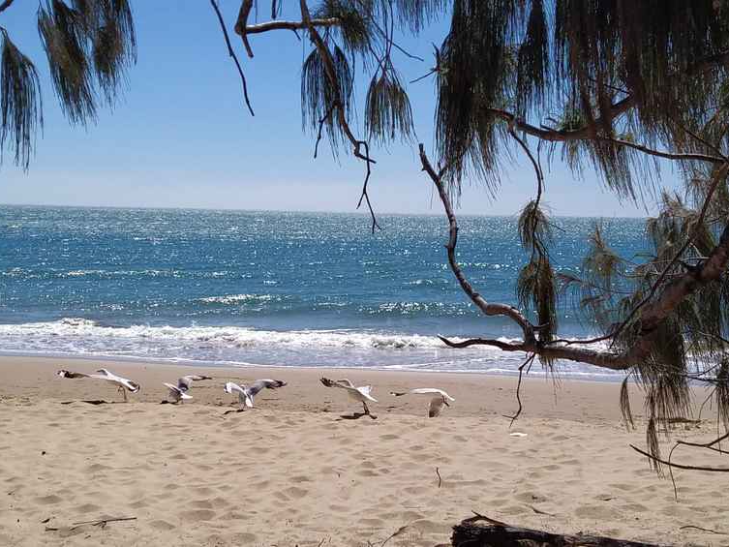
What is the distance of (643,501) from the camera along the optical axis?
178 inches

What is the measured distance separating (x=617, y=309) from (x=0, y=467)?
4.49 m

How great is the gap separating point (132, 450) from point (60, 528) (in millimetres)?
1647

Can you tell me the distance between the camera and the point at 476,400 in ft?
28.8

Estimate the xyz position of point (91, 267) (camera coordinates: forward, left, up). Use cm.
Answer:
(3360, 1313, 28)

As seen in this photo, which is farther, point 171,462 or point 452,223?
point 171,462

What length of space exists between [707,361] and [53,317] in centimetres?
1917

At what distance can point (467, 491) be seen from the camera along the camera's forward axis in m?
4.84

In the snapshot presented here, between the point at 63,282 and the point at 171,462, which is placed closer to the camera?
the point at 171,462

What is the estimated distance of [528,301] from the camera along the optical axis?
7.29 feet

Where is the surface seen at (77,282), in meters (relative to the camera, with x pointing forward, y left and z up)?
(27.46, 11.26, -0.34)

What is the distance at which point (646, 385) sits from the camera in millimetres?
2231

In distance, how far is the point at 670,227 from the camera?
2.54 metres

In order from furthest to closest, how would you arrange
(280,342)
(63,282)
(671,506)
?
(63,282), (280,342), (671,506)

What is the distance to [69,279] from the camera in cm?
2838

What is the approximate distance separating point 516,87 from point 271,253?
4673 cm

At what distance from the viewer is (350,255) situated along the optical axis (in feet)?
154

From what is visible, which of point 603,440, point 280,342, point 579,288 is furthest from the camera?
point 280,342

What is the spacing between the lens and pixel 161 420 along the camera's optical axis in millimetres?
6786

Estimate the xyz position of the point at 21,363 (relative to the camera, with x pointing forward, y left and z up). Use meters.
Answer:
(11.07, 5.42, -1.42)

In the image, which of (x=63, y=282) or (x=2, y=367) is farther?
(x=63, y=282)

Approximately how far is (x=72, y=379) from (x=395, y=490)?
6.54 meters

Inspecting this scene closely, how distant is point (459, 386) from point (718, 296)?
7.56m
